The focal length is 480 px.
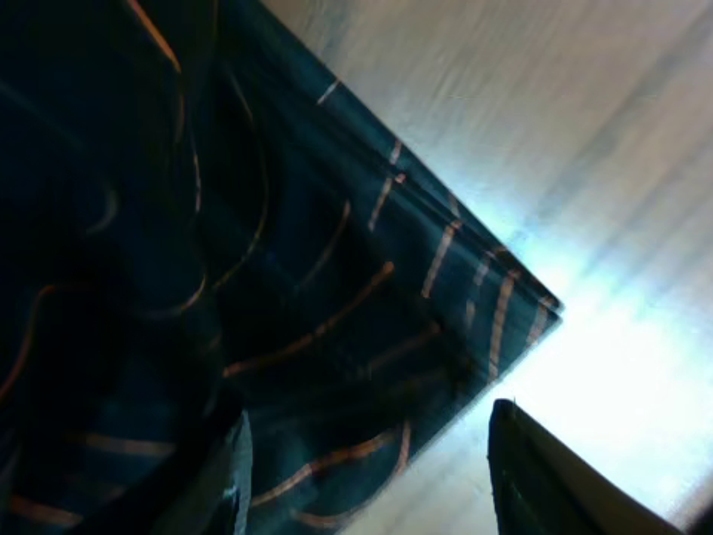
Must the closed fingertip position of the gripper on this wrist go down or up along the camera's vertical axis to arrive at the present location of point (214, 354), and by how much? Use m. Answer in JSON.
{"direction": "up", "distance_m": 0.018}

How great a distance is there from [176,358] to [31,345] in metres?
0.023

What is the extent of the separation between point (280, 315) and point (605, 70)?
0.260 ft

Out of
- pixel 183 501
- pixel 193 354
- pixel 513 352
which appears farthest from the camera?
pixel 513 352

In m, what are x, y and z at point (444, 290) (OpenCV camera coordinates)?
(0.019, 0.005, 0.103)

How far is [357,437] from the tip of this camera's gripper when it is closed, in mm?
19

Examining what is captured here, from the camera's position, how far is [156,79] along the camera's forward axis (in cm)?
7.0

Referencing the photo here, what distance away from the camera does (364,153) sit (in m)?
0.085

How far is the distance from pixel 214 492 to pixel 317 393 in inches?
1.27

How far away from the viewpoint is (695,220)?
0.380ft

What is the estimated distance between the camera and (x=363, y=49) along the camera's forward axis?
3.05 inches

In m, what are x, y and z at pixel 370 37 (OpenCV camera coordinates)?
(0.002, -0.037, 0.077)

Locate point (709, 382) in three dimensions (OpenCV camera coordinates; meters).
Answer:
(0.111, 0.036, 0.148)

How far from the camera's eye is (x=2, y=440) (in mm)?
88

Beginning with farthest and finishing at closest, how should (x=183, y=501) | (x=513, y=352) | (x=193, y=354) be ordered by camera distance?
(x=513, y=352), (x=193, y=354), (x=183, y=501)

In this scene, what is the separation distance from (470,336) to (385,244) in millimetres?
33

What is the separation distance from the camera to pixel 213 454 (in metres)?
0.076

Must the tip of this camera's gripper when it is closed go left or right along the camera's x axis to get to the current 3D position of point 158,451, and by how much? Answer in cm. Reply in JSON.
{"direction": "left", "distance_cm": 4.1}

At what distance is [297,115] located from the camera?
79mm

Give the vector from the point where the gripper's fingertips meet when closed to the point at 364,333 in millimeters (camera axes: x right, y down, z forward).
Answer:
(0, -21, 7)

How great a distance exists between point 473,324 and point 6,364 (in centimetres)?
9.0

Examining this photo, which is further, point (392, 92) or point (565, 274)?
point (565, 274)

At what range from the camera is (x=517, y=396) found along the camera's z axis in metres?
0.124

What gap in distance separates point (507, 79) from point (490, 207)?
24 millimetres

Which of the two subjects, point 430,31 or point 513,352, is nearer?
point 430,31

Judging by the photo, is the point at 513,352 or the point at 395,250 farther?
the point at 513,352

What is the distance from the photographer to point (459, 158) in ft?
0.297
